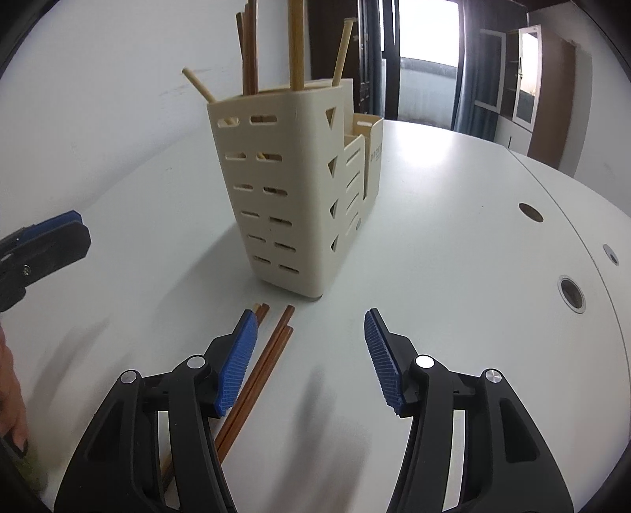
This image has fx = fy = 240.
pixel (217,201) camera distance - 0.321 m
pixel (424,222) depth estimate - 0.263 m
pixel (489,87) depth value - 1.549 m
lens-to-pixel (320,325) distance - 0.175 m
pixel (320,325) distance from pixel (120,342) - 0.183 m
